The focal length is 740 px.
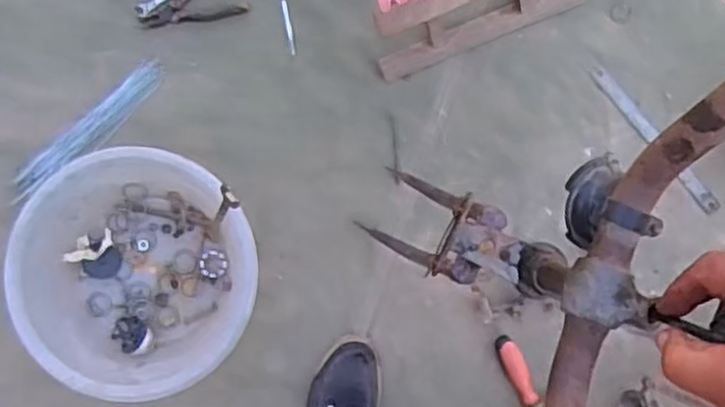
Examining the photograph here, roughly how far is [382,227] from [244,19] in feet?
1.209

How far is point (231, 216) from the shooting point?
0.990 meters

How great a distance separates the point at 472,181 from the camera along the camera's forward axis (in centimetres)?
110.6

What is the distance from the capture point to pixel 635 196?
1.302ft

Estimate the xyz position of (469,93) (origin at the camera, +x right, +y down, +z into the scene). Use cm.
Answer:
(15.7, -16.1, 108.0)

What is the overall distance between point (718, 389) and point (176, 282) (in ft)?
2.852

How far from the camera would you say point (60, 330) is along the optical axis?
3.344 ft

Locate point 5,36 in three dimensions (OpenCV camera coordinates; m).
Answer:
(-0.522, -0.244, 1.079)

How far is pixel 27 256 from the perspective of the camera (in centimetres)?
98.8

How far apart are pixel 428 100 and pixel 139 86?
0.424m

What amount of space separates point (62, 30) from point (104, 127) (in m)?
0.158

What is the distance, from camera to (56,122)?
1.105m

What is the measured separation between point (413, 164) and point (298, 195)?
177 mm

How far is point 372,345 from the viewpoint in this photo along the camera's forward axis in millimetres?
1092

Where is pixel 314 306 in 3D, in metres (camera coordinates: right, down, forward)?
(-0.072, 0.154, 1.101)

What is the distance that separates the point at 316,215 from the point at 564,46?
0.442 meters

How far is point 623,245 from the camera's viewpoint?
39.8cm

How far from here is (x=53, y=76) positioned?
3.578 feet
